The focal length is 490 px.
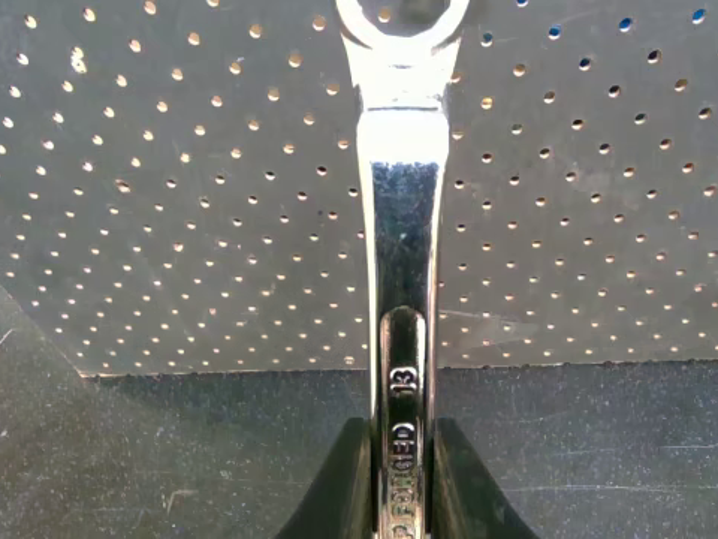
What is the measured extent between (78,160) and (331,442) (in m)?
0.212

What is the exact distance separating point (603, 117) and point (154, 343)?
0.999 feet

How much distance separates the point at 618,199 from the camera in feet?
0.740

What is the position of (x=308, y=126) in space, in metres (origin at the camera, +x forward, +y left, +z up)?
(0.219, 0.022, 0.064)

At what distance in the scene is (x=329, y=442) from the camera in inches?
12.19

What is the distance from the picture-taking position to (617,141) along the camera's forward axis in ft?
0.678

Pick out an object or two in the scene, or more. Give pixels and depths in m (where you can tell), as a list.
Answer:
- wrench (403, 225)
- pegboard (147, 196): 0.256 m

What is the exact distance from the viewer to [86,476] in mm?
326

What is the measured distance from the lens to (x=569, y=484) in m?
0.266

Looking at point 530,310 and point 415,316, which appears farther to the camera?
point 530,310

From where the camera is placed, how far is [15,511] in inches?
12.56

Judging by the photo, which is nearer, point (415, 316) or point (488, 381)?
point (415, 316)

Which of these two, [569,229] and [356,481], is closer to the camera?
[356,481]

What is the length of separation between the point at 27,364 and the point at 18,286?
0.373 feet

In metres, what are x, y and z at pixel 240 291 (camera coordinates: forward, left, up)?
(0.296, 0.071, -0.013)

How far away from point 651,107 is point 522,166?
0.187 feet

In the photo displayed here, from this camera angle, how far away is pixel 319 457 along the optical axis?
1.000 ft

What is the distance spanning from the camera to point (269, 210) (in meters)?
0.253
